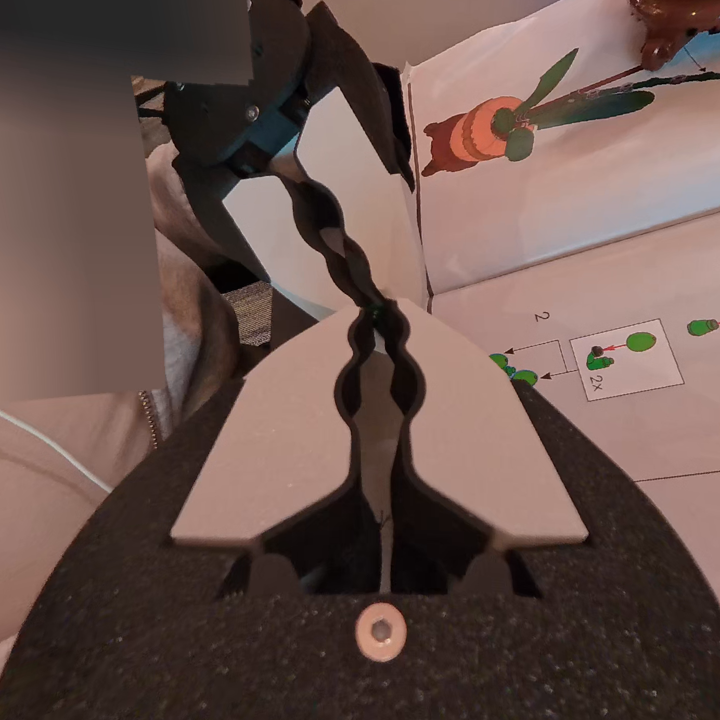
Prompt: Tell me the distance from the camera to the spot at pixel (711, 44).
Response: Around 18.9cm.

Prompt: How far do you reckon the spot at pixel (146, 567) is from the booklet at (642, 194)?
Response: Around 21.4cm.

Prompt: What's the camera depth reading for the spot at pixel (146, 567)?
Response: Around 6.2cm.

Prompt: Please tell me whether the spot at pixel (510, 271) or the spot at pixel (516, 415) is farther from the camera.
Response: The spot at pixel (510, 271).

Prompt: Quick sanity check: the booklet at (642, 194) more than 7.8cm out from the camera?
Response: Yep.

